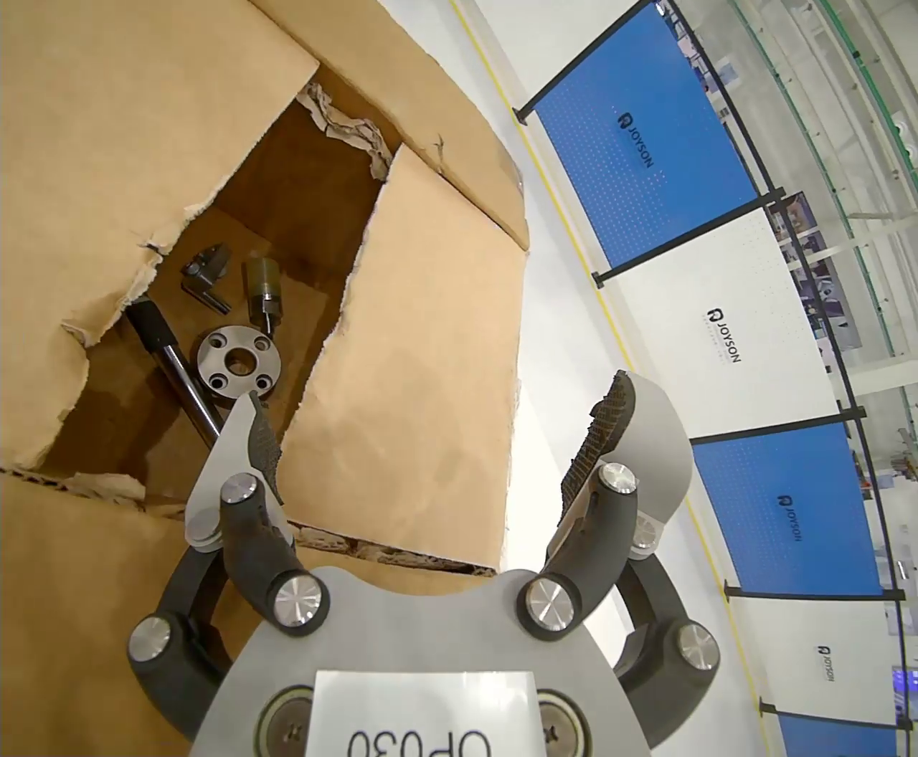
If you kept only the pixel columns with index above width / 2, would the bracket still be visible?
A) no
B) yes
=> A)
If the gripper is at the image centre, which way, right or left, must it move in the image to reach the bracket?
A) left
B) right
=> A)
